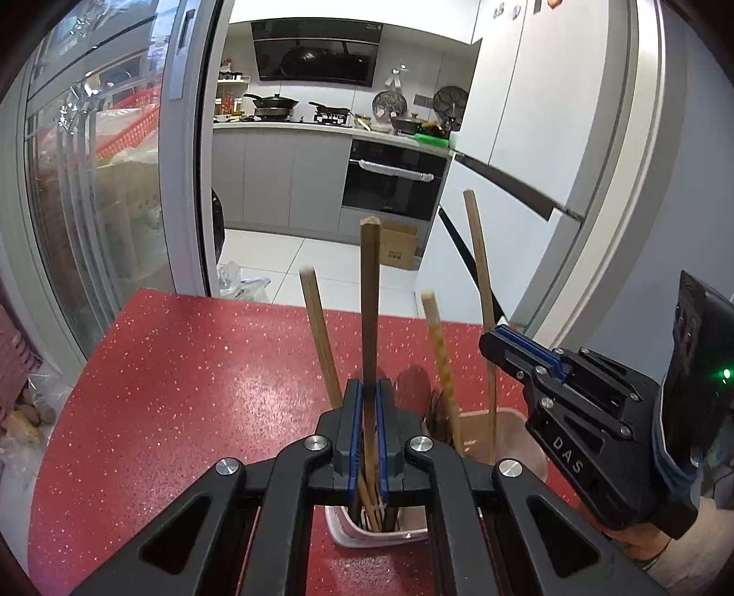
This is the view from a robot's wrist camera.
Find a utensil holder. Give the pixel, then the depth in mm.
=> (519, 427), 195mm
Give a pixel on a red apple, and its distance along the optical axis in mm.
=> no red apple in this image
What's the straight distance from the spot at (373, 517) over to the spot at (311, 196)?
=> 1833mm
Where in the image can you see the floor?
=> (293, 256)
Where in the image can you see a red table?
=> (181, 392)
